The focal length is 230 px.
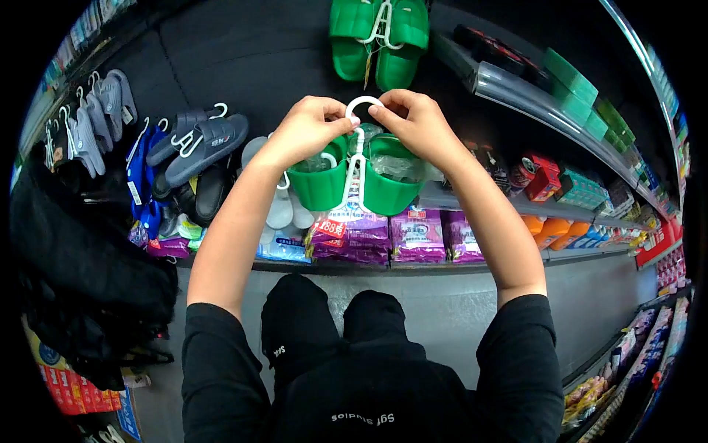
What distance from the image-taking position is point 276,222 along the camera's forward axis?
600 millimetres

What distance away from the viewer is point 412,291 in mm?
956

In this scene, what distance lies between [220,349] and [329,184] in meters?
0.27

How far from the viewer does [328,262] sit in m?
0.82

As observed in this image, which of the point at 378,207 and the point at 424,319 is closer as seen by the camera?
the point at 378,207

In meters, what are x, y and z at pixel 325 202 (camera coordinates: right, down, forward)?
(-0.048, -0.042, 0.363)

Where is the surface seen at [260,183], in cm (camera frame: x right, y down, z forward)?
(-10.1, -4.8, 22.5)

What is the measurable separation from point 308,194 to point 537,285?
1.227 ft

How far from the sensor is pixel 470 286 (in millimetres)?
960

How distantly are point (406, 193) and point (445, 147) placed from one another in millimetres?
131

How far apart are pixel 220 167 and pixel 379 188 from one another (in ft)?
1.57

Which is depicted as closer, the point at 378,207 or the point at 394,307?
the point at 378,207

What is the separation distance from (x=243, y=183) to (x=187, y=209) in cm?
60.9

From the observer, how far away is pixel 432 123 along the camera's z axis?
22.5cm

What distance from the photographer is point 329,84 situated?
1.657 ft

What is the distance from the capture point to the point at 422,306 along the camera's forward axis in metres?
0.93

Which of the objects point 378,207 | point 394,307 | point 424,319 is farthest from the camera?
point 424,319

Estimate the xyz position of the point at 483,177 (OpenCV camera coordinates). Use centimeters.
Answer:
(15.1, -5.9, 23.2)

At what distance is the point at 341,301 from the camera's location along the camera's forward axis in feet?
2.99

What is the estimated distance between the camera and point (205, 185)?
541 millimetres

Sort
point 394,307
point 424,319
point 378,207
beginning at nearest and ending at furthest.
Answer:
point 378,207, point 394,307, point 424,319

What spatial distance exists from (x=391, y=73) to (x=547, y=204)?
2.212 ft

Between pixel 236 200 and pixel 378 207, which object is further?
pixel 378 207
